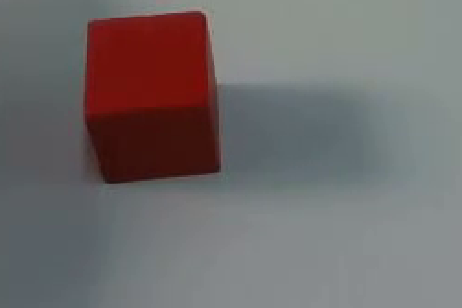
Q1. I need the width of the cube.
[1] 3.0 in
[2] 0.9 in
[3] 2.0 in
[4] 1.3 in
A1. 3

